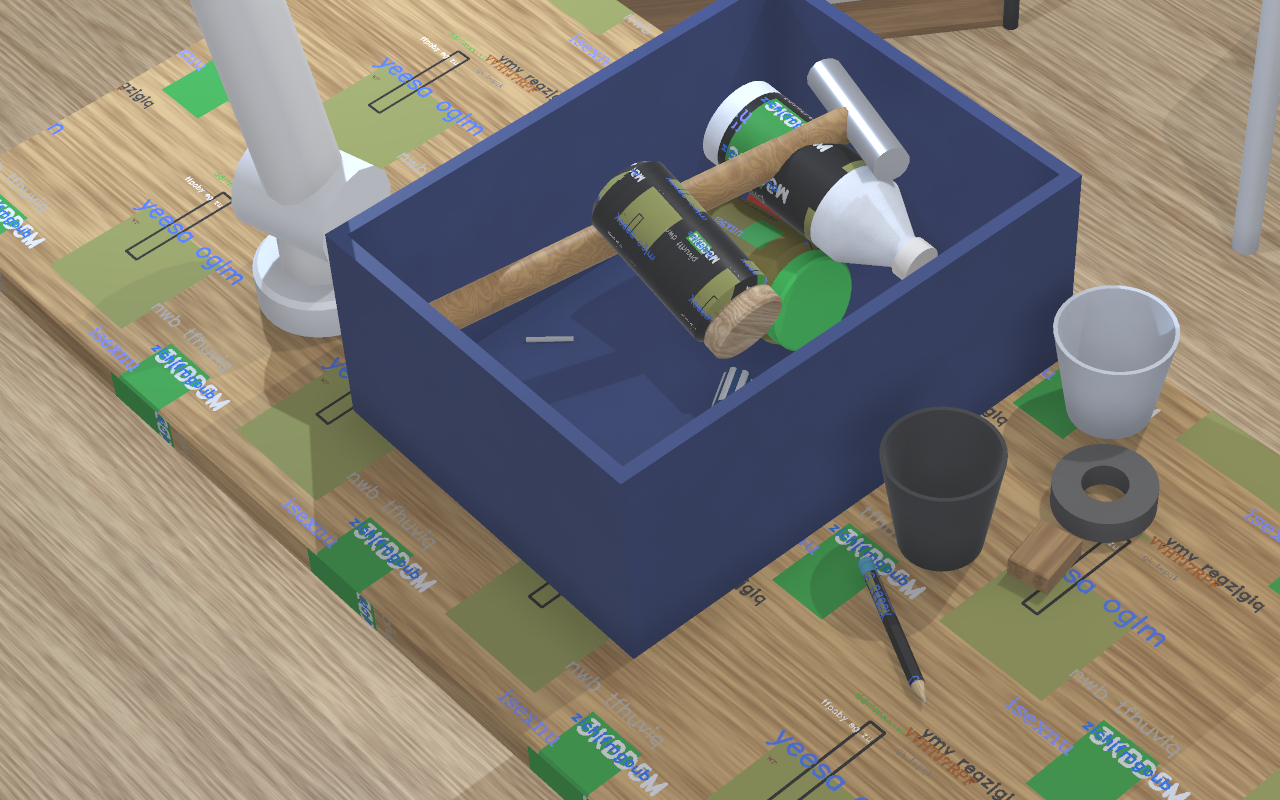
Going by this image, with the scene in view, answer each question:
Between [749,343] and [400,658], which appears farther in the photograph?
[400,658]

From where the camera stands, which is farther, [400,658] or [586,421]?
[400,658]

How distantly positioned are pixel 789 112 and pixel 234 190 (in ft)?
1.280

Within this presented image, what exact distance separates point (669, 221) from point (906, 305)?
0.536ft

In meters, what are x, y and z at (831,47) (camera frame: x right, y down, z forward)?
(0.135, -0.248, 2.234)

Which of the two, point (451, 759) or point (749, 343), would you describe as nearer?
point (749, 343)

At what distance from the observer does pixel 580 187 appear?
2228mm

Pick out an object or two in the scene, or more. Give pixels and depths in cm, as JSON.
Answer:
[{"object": "block", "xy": [1044, 557], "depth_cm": 207.0}]

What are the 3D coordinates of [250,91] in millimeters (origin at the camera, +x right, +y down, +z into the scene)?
(-256, -203, 2087)

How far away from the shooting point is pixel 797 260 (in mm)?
2145

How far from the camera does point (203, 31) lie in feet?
6.738

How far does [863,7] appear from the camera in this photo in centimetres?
360.6

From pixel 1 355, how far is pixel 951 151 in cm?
142.7

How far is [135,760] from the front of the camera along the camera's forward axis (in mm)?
2933

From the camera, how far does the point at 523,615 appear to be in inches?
81.84

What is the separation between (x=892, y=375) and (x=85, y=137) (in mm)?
706

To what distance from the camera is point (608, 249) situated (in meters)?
2.130

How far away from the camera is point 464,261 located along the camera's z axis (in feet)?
7.172
